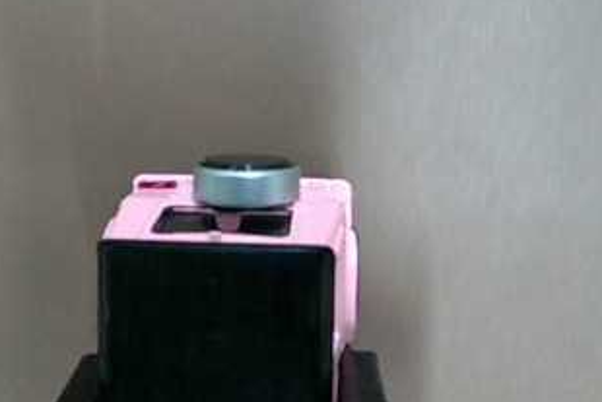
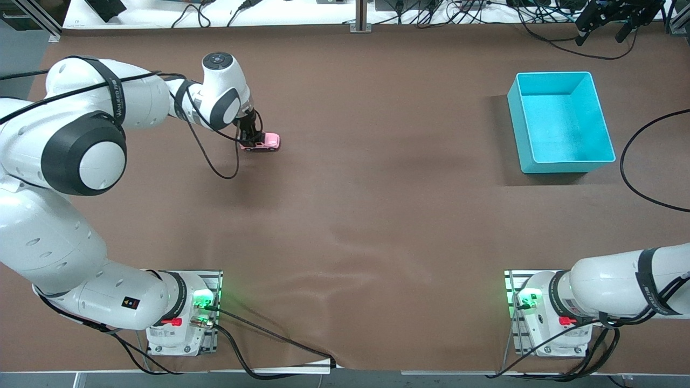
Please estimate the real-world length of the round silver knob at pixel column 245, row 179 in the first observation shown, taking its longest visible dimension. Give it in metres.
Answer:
0.021
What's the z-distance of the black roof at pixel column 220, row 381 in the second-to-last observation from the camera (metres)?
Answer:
0.135
